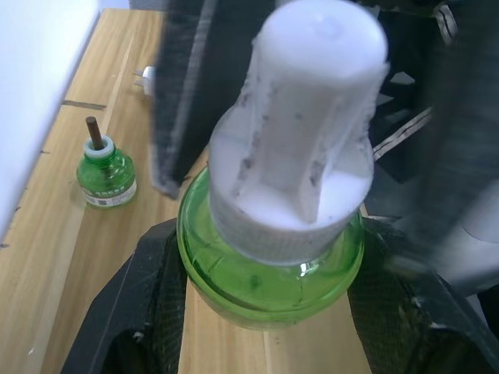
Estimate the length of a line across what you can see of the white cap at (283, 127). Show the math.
Physical span ≈ 2.5 cm
Edge pixels: (221, 119), (367, 139)
Span in the image = √((367 - 221)² + (139 - 119)²) = 147 px
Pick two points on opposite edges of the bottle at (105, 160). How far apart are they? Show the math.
Physical span ≈ 3.8 cm
Edge pixels: (77, 170), (124, 154)
Span in the image = √((124 - 77)² + (170 - 154)²) = 50 px
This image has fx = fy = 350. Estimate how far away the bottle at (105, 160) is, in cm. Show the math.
Depth = focal length × physical span / span in the image = 350 × 3.8 / 50 = 26.6 cm
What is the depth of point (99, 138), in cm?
25.9
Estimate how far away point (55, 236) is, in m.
0.277
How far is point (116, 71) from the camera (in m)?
0.416
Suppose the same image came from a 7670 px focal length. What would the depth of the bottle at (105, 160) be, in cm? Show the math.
Depth = focal length × physical span / span in the image = 7670 × 3.8 / 50 = 582.9 cm
